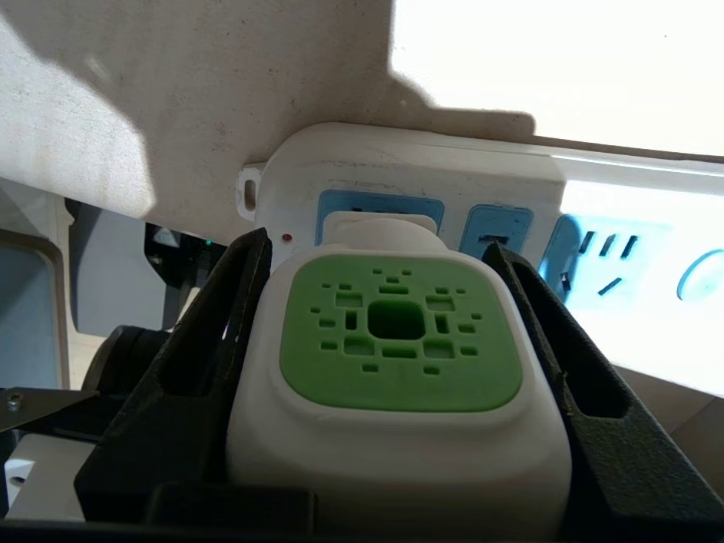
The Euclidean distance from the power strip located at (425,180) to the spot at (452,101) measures 3.3 centimetres.
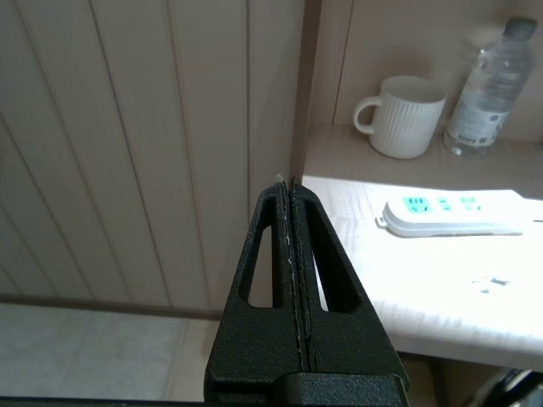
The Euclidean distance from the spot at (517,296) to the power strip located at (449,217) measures 10.2 centimetres.
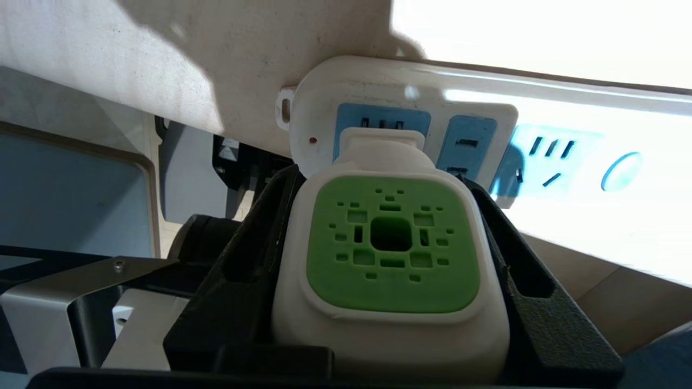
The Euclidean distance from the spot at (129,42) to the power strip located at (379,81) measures 12.4 centimetres.
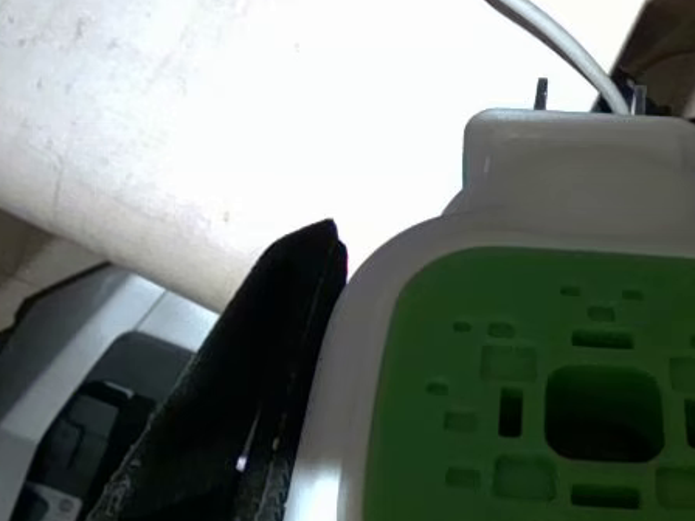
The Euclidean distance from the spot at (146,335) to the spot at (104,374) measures 5.1 centimetres.
